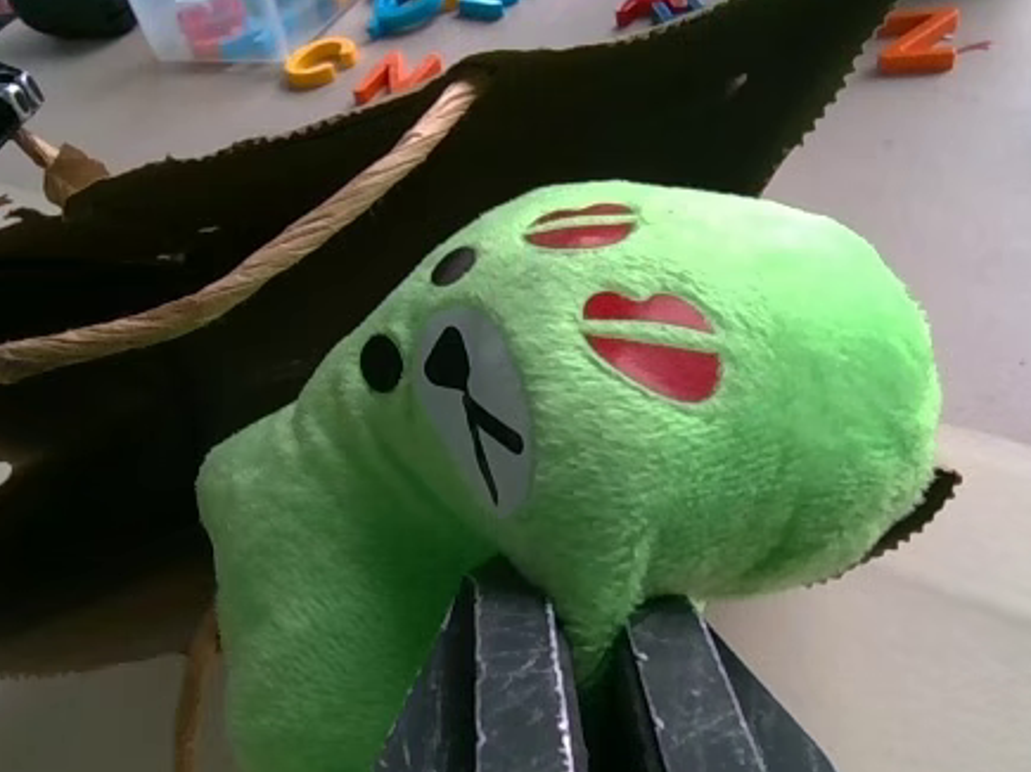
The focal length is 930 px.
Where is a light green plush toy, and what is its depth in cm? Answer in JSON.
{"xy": [643, 391], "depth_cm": 8.2}
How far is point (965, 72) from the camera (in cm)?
38.2
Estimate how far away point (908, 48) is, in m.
0.392
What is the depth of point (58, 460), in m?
0.200
